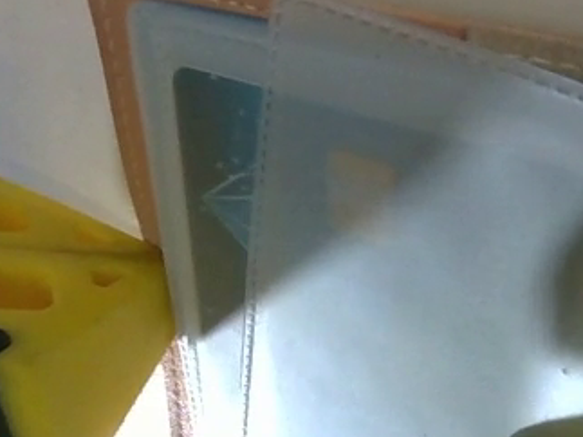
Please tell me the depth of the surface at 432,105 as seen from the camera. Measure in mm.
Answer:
72 mm
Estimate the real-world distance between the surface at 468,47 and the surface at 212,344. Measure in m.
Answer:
0.068 m
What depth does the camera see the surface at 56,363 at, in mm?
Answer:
98 mm
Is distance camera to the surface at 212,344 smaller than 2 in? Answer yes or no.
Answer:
No
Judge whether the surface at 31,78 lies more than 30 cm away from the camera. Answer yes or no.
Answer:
No
